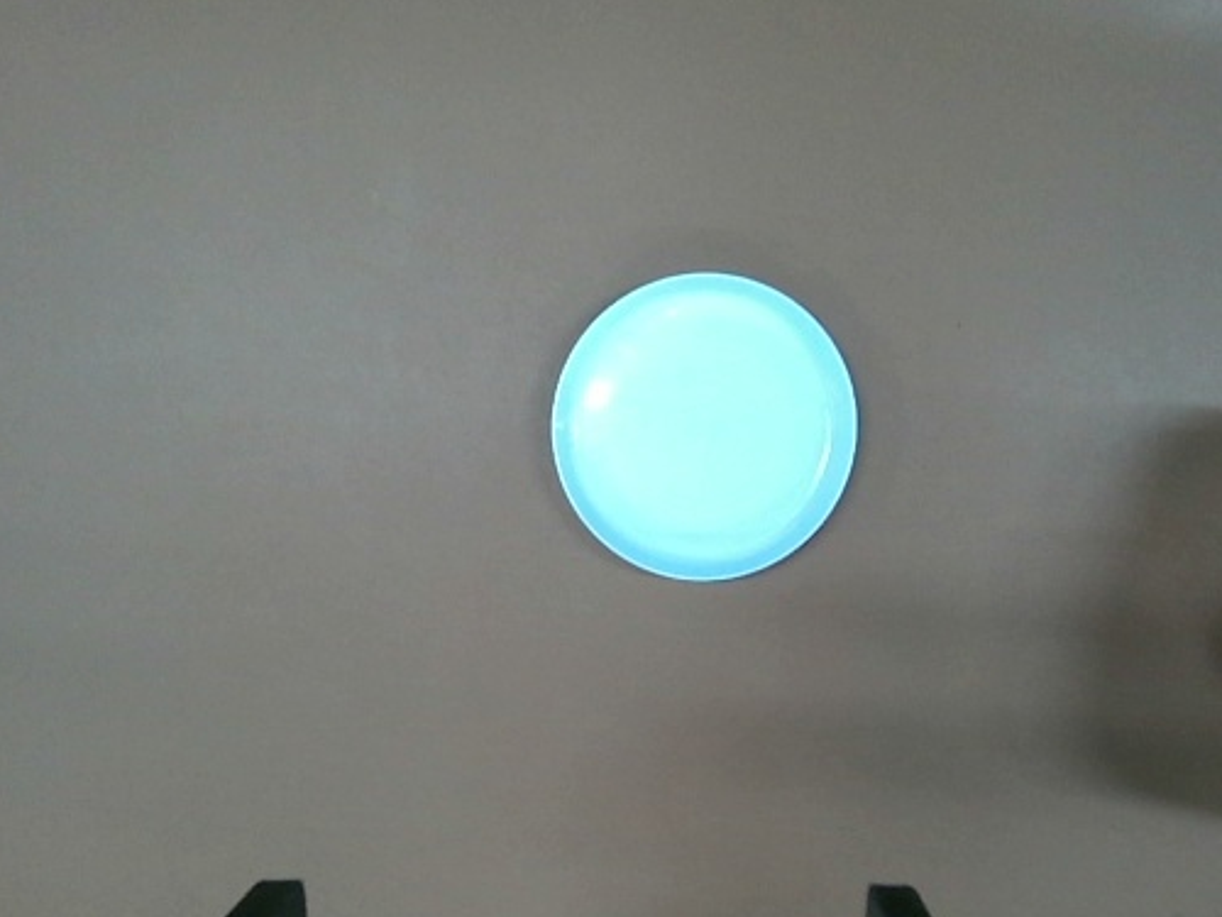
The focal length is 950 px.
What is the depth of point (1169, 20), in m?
0.561
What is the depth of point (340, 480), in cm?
60.4
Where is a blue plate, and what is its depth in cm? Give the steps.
Location: (705, 397)
Edges: (705, 275), (705, 580)
Apparent span = 580 - 275 = 305 px
Real span ≈ 18.6 cm
Distance = focal length * real span / apparent span = 950 * 18.6 / 305 = 57.9 cm
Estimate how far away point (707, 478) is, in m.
0.595
